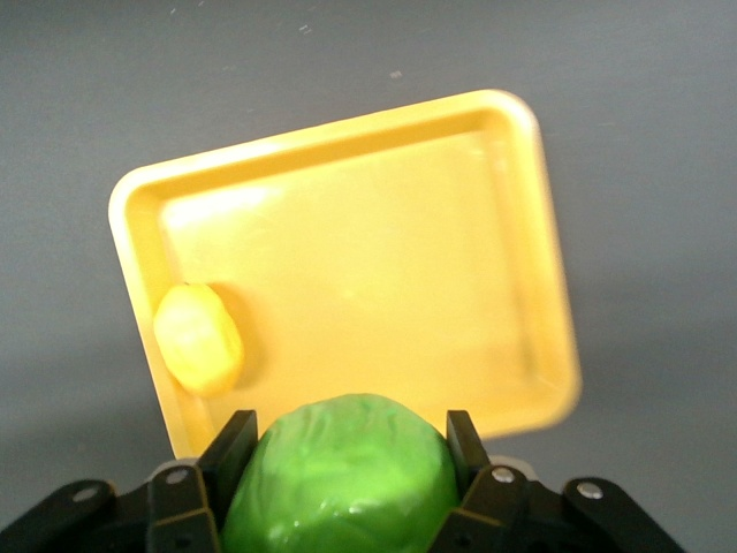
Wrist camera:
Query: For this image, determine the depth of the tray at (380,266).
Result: around 14.4 inches
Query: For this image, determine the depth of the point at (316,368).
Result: around 14.8 inches
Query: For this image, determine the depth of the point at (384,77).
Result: around 13.9 inches
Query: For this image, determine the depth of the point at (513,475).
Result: around 4.3 inches
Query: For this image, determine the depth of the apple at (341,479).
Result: around 4.3 inches
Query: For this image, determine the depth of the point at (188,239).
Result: around 14.4 inches
